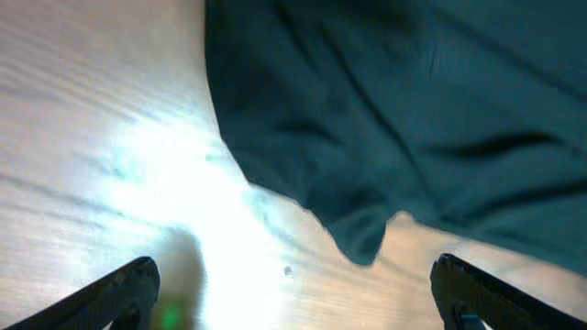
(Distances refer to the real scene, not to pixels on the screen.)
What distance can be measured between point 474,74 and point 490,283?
24.6 cm

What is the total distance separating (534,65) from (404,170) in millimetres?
157

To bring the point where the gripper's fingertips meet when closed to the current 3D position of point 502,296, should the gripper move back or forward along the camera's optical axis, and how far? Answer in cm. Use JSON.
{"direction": "back", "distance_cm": 2.6}

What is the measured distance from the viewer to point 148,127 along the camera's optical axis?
0.718 feet

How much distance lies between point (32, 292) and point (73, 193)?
92 millimetres

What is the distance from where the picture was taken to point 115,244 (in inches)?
9.37

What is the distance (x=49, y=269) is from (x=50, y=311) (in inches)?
9.08

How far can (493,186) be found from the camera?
30.3cm

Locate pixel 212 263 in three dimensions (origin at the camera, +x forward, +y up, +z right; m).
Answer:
(0.262, -0.086, -0.073)

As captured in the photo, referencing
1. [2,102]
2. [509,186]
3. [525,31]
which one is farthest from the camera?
[509,186]

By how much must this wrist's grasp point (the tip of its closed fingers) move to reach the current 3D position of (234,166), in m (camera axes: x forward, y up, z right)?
(0.146, 0.033, -0.049)

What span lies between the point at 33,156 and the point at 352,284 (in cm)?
29.1

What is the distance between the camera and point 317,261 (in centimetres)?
28.6

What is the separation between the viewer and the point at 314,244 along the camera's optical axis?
27.9 cm

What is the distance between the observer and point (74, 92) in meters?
0.20

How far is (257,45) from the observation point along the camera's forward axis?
21.9cm

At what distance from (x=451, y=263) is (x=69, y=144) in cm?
24.5

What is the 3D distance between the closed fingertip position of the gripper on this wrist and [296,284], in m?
0.21

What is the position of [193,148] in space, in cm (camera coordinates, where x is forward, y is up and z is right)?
(23.0, 1.4, -7.9)

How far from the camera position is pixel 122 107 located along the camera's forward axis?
0.21 m

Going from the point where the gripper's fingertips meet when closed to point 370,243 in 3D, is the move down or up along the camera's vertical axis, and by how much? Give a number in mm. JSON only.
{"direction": "down", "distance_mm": 39}

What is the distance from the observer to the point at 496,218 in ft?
1.03

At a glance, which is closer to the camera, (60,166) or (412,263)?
(60,166)

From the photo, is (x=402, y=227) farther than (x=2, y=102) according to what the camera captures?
Yes

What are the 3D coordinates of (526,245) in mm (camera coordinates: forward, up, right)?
(340, -92, 267)

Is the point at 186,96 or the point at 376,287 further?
the point at 376,287

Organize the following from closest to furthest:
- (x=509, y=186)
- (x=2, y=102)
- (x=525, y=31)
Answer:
(x=2, y=102)
(x=525, y=31)
(x=509, y=186)
